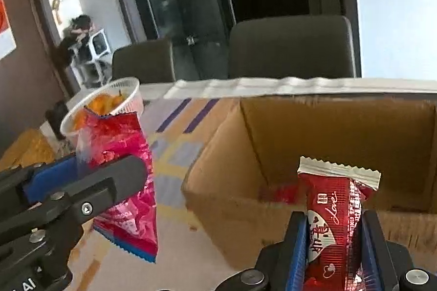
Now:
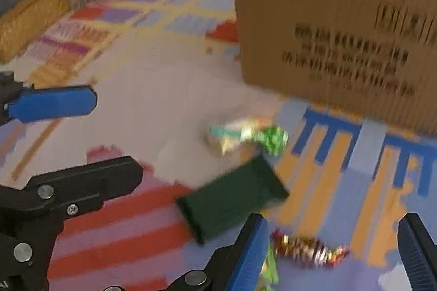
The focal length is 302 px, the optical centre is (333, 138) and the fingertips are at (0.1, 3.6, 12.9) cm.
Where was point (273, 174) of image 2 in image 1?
out of view
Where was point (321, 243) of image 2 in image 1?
out of view
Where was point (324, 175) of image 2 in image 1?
out of view
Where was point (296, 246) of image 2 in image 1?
out of view
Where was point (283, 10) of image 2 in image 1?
[242, 230]
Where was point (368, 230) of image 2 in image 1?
out of view
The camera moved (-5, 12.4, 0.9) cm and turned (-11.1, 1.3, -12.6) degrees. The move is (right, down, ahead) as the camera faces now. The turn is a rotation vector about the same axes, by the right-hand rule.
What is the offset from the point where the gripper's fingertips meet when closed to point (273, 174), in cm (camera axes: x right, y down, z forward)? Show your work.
Match in image 1: out of view, so can't triangulate
Depth: about 25.1 cm
Right of the camera = (x - centre x) * depth / focal length = (273 - 333) * 25.1 / 302 = -5.0 cm
Down from the camera = (y - centre y) * depth / focal length = (174 - 138) * 25.1 / 302 = 3.0 cm
From the fingertips = (right, down, depth) - fingertips = (-5.0, 3.0, 25.1) - (0.1, 3.6, 12.9) = (-5.1, -0.6, 12.2) cm
Between the fingers? no
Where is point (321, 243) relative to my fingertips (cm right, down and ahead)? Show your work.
Match in image 1: out of view, so can't triangulate
Depth: about 21.5 cm
Right of the camera: about -0.9 cm
Down from the camera: about 7.8 cm
From the fingertips = (right, down, depth) - fingertips = (-0.9, 7.8, 21.5) - (0.1, 3.6, 12.9) = (-1.0, 4.2, 8.6) cm
Between the fingers? no
